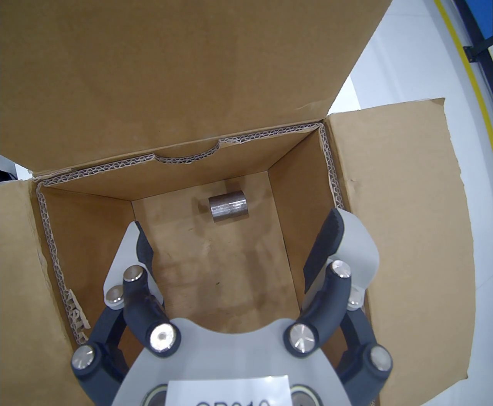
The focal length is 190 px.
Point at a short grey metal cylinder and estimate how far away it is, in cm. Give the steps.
Pixel: (228, 207)
Endpoints: (210, 210), (246, 202)
Size in the image = √((246 - 210)² + (210 - 202)²) = 37 px
True size ≈ 5.2 cm
Depth = focal length · true size / size in the image = 190 · 5.2 / 37 = 26.7 cm
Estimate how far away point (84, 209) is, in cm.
17.5
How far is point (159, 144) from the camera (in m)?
0.135
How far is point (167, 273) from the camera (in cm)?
28.1
